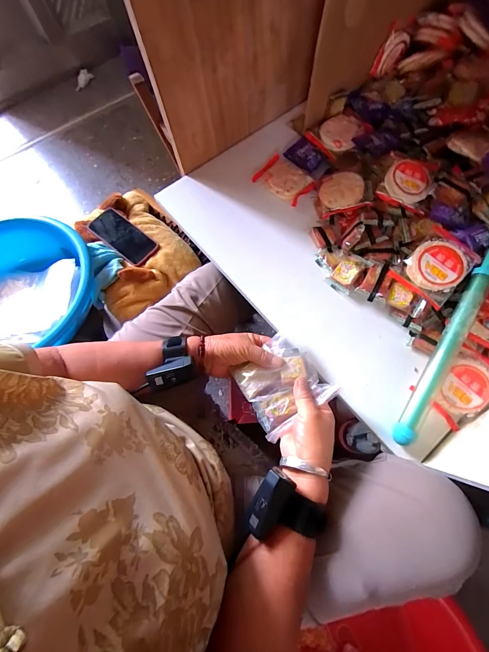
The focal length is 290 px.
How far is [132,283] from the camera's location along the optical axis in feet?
1.943

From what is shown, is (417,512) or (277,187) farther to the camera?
(277,187)

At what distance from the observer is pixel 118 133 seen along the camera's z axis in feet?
4.179

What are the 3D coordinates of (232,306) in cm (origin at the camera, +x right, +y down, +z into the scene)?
(-2.3, -3.7, 52.9)

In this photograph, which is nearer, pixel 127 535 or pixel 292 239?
pixel 127 535

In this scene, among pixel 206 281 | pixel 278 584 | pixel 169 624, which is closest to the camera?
pixel 169 624

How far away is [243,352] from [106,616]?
30.1 centimetres

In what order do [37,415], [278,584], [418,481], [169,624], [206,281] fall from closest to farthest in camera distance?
[169,624], [37,415], [278,584], [418,481], [206,281]

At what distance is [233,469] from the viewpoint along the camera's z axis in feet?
1.648

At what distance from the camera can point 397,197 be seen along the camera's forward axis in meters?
0.492

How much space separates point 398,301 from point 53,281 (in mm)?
705

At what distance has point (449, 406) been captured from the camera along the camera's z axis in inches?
16.56

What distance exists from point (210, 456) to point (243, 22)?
0.686m

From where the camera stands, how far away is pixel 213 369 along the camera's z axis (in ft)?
1.466

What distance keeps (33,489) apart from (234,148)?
26.18 inches

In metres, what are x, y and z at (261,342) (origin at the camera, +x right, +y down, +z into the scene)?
(0.028, 0.027, 0.476)

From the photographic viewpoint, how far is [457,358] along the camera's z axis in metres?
0.427

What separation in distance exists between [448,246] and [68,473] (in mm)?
565

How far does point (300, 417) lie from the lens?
0.379 m

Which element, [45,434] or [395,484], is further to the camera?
[395,484]

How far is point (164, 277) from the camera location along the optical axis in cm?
63.0

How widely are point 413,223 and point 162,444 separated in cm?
51.3

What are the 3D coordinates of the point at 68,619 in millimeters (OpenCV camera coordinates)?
(-106, 175, 171)
